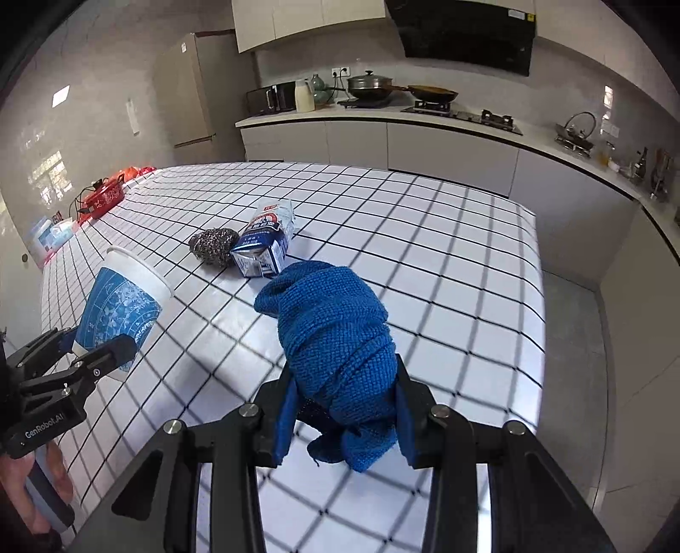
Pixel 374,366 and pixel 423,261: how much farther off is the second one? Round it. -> About 7 in.
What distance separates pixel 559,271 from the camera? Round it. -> Its depth is about 51 in.
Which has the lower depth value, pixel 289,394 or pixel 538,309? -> Pixel 289,394 sits closer.
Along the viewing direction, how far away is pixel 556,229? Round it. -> The depth is 45 in.
